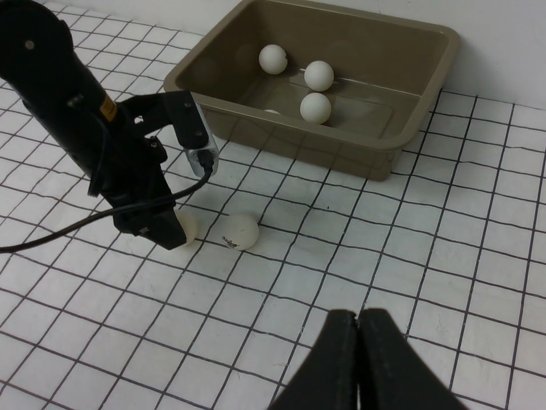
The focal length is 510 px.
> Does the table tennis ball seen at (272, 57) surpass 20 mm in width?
Yes.
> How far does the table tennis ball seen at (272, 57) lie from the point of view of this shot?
~72.0 cm.
